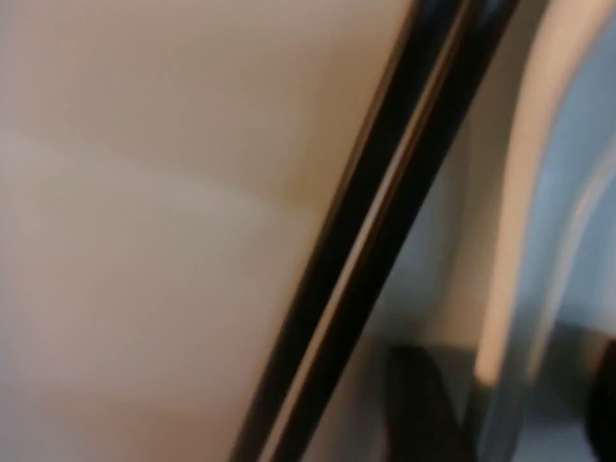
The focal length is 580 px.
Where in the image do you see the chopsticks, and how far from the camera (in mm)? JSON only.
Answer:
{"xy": [380, 211], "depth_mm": 108}

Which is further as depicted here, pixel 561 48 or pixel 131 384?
pixel 131 384

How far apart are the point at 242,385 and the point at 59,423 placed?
0.04m

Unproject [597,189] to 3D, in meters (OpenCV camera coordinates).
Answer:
(0.051, -0.007, 0.103)

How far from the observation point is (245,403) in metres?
0.13

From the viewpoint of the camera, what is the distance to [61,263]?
116mm

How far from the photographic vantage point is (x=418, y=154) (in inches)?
4.07

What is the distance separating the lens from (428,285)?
0.11 metres

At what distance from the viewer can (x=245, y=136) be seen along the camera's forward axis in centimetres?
10.6

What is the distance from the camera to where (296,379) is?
0.403 ft

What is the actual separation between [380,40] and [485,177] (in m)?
0.03

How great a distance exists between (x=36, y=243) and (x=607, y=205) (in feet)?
0.35

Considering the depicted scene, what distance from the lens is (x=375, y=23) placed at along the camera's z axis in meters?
0.10

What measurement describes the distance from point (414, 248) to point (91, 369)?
0.07m

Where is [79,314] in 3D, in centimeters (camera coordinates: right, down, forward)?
(-4.7, 1.7, 12.0)

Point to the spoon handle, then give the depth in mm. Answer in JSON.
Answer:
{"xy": [523, 192], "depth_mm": 105}

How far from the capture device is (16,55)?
0.10m
